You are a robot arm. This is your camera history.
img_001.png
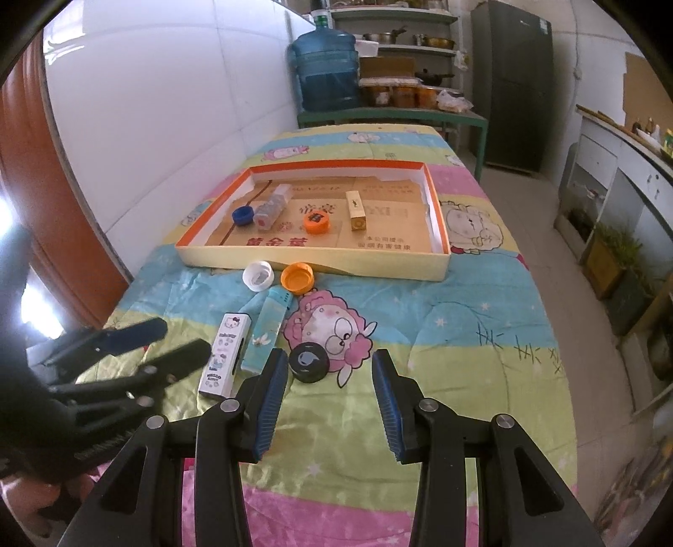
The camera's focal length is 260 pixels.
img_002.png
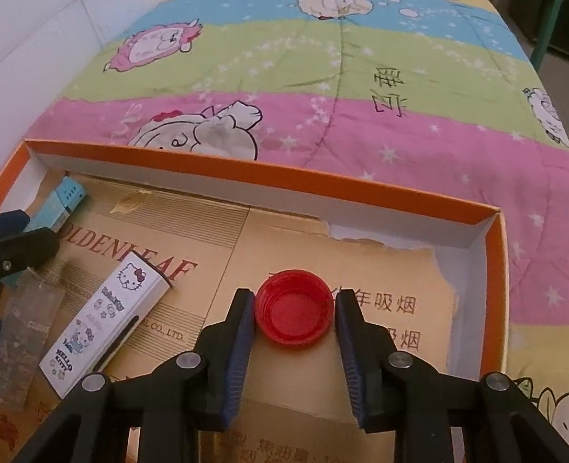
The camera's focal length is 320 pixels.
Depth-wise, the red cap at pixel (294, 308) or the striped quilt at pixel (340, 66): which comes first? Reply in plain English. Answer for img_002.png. When the red cap at pixel (294, 308) and the striped quilt at pixel (340, 66) are compared by distance to the camera, the closer is the red cap.
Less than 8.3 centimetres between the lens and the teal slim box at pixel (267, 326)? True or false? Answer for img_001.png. False.
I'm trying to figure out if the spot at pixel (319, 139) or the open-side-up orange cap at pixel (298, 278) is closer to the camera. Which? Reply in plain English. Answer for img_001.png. When the spot at pixel (319, 139) and the open-side-up orange cap at pixel (298, 278) are compared by distance to the camera, the closer is the open-side-up orange cap at pixel (298, 278).
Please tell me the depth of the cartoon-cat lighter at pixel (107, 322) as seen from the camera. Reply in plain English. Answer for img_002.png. The cartoon-cat lighter at pixel (107, 322) sits 12.2 centimetres from the camera.
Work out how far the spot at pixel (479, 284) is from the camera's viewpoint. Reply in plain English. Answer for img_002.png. The estimated depth of the spot at pixel (479, 284) from the camera is 11.2 centimetres.
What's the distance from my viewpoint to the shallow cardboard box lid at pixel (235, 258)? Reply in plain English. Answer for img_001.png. As far as I can tell, the shallow cardboard box lid at pixel (235, 258) is 25.9 centimetres from the camera.
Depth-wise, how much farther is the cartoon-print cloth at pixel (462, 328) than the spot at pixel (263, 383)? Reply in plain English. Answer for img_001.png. With the spot at pixel (263, 383) set to zero depth, the cartoon-print cloth at pixel (462, 328) sits at 10.5 centimetres.
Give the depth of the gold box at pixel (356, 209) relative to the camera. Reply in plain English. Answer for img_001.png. The camera is separated from the gold box at pixel (356, 209) by 29.0 centimetres.
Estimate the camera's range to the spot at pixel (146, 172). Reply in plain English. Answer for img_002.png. The depth of the spot at pixel (146, 172) is 16.3 centimetres.
